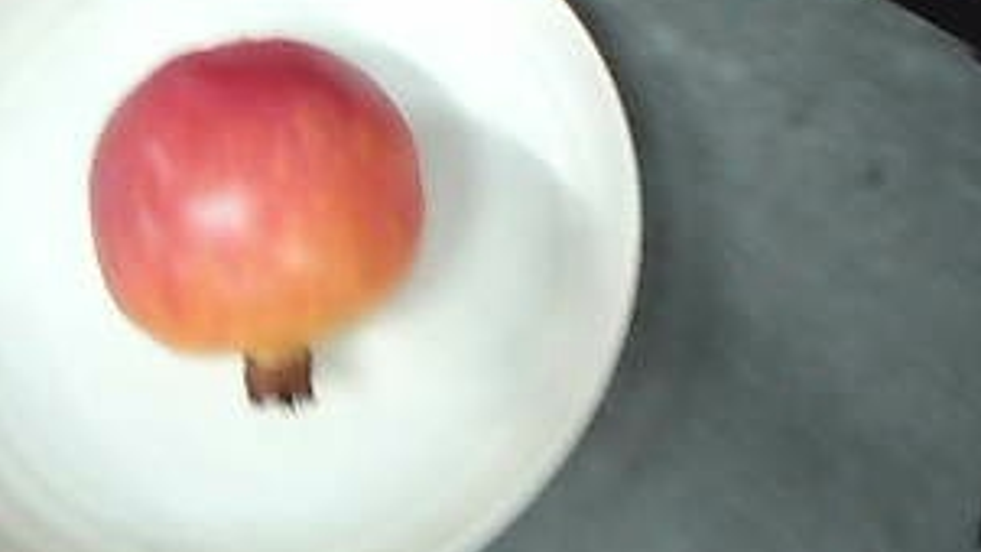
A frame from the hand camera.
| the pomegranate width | 7.4cm |
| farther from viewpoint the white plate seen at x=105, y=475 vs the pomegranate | the white plate |
